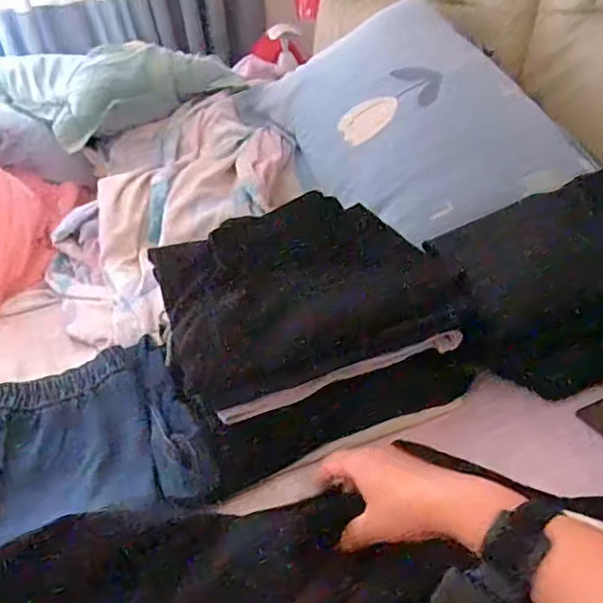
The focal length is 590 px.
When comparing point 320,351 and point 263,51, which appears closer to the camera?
point 320,351

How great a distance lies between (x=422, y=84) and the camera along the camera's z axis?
981mm

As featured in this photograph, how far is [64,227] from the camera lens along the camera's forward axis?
102.6 cm

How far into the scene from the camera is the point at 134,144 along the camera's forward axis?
115.7cm

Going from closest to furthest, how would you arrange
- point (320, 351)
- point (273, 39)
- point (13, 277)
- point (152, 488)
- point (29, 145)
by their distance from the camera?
point (152, 488), point (320, 351), point (13, 277), point (29, 145), point (273, 39)

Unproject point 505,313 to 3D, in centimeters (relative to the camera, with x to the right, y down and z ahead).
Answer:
(24.1, 1.4, 69.3)

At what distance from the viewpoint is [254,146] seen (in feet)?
3.727

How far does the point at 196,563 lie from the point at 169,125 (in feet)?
2.984

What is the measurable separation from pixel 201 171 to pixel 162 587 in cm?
78.1

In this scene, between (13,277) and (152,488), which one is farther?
(13,277)

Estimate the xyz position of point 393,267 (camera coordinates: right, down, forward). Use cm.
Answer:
(11.0, -4.1, 70.7)

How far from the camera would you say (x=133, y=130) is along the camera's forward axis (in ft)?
3.788

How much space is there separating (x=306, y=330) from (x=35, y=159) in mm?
823

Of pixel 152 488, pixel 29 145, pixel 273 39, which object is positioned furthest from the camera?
pixel 273 39

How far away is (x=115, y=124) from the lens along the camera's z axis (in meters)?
1.159

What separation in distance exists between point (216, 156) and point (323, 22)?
93.2 cm

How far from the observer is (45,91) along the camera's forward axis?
4.057 ft

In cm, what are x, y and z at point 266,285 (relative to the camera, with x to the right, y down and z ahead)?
(-4.1, -1.8, 68.0)

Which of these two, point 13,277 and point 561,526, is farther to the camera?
point 13,277

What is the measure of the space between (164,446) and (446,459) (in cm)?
28.4

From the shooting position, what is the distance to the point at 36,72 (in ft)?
4.298

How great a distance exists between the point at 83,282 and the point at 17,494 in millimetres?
445

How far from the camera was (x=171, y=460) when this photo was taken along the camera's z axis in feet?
1.930
